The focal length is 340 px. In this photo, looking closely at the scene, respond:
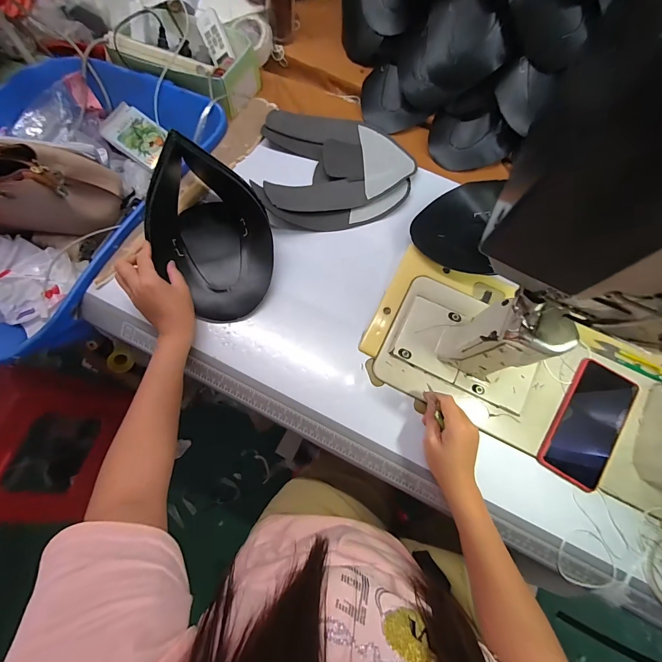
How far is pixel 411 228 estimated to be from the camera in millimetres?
558

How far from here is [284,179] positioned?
62.6 centimetres

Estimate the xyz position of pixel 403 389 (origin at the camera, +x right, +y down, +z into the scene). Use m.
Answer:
(0.104, 0.084, 0.492)

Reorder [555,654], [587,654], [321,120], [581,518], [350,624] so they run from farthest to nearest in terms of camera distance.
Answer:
[587,654] > [321,120] > [581,518] > [555,654] > [350,624]

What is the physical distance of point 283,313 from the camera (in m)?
0.51

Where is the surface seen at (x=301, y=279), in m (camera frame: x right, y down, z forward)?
(-0.045, -0.080, 0.528)

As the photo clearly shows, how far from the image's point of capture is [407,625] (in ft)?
0.89

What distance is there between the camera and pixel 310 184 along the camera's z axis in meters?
0.62

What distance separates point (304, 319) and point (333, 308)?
0.05 metres

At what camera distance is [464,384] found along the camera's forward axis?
0.49 m

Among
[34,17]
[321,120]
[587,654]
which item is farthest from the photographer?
[587,654]

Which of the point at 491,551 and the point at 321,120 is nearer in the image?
the point at 491,551

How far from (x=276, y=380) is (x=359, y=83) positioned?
790 millimetres

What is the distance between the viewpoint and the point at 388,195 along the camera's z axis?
0.62 meters

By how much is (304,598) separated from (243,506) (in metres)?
0.94

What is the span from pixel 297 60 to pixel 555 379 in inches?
37.04

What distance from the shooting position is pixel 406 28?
777mm

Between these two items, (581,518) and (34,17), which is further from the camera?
(34,17)

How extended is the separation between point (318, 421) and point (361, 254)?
0.27 metres

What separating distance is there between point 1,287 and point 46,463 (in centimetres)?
79.7

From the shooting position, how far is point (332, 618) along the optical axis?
24.8 centimetres

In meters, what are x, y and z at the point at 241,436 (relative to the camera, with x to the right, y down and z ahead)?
(-0.303, 0.358, 1.167)

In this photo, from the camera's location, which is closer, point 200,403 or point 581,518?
point 581,518
